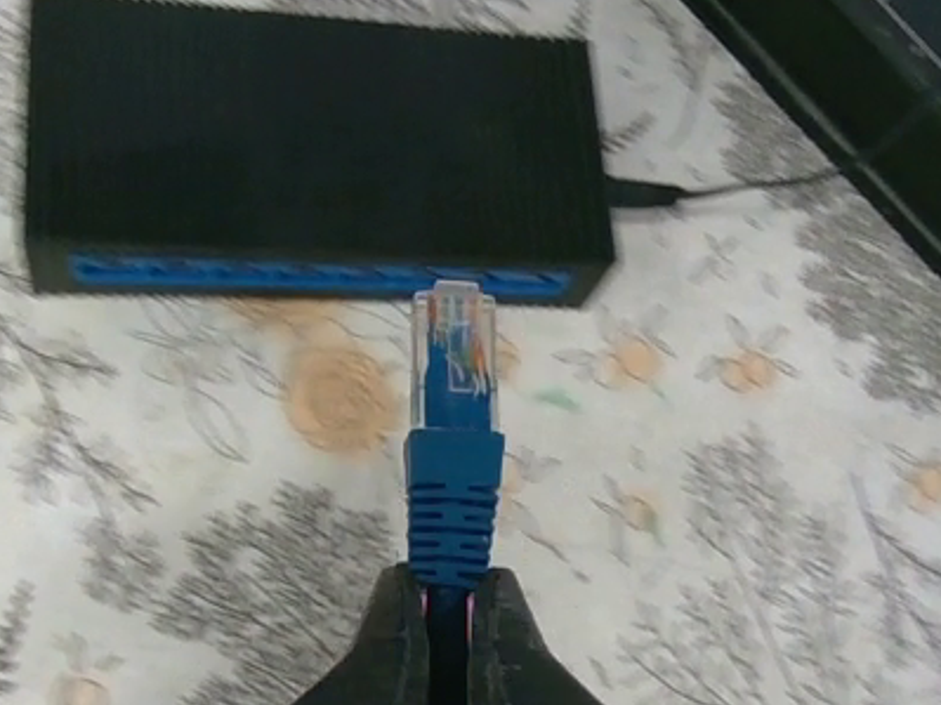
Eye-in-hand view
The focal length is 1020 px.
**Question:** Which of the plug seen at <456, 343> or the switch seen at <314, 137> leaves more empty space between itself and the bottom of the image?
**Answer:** The switch

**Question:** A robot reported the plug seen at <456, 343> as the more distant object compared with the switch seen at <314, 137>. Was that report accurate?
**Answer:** No

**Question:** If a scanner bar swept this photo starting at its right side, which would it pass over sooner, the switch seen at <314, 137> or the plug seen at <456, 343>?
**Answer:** The plug

